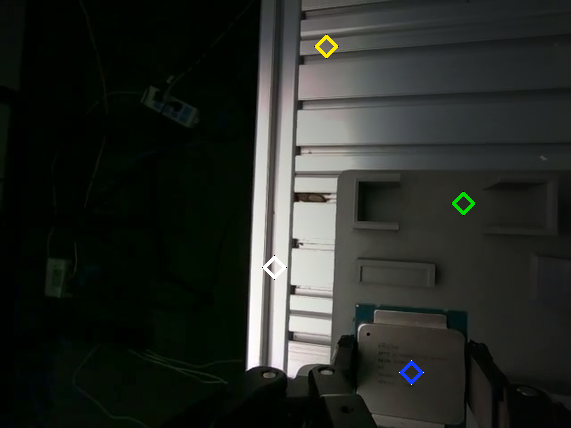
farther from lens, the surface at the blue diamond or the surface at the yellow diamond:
surface at the yellow diamond
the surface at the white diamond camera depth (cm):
30
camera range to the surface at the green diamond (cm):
26
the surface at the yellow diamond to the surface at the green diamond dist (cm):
17
